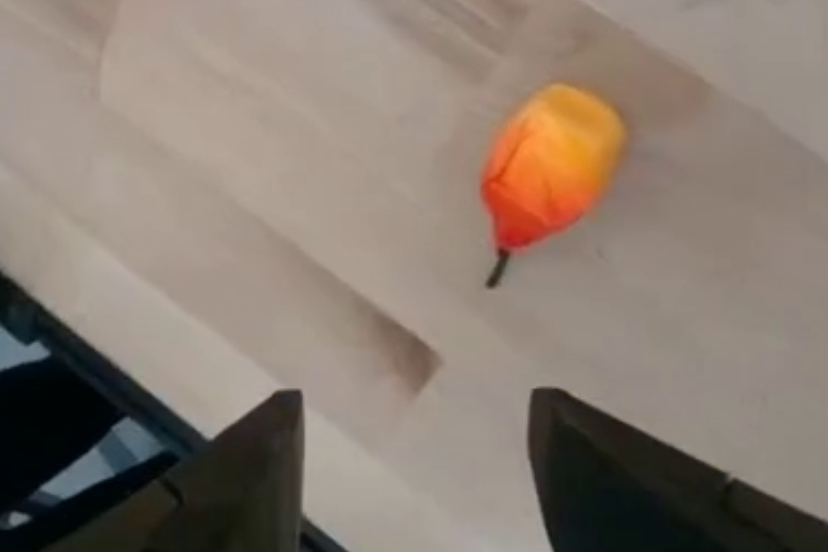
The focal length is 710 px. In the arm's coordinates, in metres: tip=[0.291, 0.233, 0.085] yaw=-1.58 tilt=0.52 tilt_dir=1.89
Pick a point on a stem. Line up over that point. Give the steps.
Stem: pixel (500, 268)
Where the gripper would land: (528, 256)
Offset right in the picture ≈ -0.010 m
Offset up in the picture ≈ -0.011 m
Picture right, in the arm's axes = (cos(yaw), sin(yaw)) = (cos(-1.58), sin(-1.58)) = (-0.009, -1.000)
Picture up, in the arm's axes = (-sin(yaw), cos(yaw)) = (1.000, -0.009)
Move = offset right × picture right + offset up × picture up = -0.010 × (-0.009, -1.000) + (-0.011) × (1.000, -0.009) = (-0.011, 0.010) m
Target = tip + move = (0.291, 0.233) + (-0.011, 0.010) = (0.280, 0.243) m
Distance to move = √((-0.011)² + 0.010²) = 0.015 m
Lined up before moving (within 0.02 m)? 0.015 < 0.02, so yes
